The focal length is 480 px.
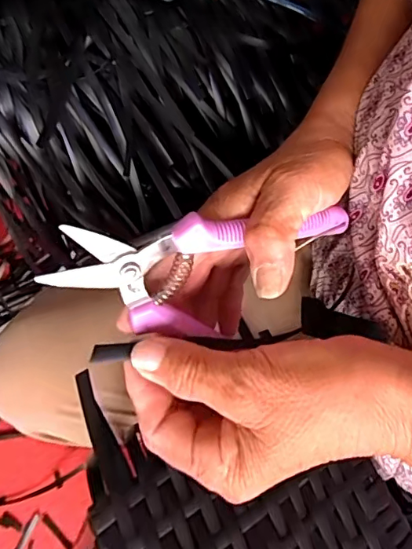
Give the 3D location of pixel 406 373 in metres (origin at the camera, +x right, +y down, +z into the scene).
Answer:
(0.093, 0.044, 0.221)

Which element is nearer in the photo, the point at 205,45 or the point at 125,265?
the point at 125,265

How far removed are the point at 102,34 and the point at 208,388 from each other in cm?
35.4

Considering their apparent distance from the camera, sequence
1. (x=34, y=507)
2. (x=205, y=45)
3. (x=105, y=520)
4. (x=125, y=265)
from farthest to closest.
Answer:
1. (x=34, y=507)
2. (x=205, y=45)
3. (x=105, y=520)
4. (x=125, y=265)

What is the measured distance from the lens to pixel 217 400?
23.3 cm

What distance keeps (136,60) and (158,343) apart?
30.6 cm

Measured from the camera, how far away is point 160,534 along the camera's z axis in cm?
34.3

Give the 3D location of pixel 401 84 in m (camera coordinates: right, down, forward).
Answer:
(0.104, -0.101, 0.228)

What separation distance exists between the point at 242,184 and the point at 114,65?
0.267 metres

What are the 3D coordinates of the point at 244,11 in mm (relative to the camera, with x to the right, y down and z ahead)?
(36, -260, 430)

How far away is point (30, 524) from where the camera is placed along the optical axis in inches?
35.44

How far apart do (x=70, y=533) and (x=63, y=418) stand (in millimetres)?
470

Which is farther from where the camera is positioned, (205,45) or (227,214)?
(205,45)

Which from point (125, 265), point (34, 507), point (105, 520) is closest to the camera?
point (125, 265)

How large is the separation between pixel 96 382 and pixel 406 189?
1.082 feet

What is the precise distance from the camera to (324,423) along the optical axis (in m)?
0.216

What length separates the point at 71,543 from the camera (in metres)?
0.867

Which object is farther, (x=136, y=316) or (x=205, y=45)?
(x=205, y=45)

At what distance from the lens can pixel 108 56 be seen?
1.450ft

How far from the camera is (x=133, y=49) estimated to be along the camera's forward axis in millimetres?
439

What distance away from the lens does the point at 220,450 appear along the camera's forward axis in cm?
23.4

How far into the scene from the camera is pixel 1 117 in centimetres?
46.0

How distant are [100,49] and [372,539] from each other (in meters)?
0.459
